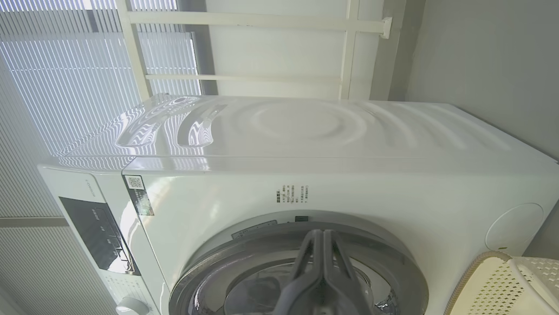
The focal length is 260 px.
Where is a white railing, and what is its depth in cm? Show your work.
Position in the image: (348, 25)
Opposite edges: (127, 50), (353, 50)
Apparent size = 353 - 127 = 226 px
Actual size: about 79.6 cm
Depth = focal length * actual size / apparent size = 260 * 79.6 / 226 = 91.6 cm
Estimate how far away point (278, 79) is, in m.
1.03
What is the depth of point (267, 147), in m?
0.41
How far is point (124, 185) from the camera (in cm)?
34.9
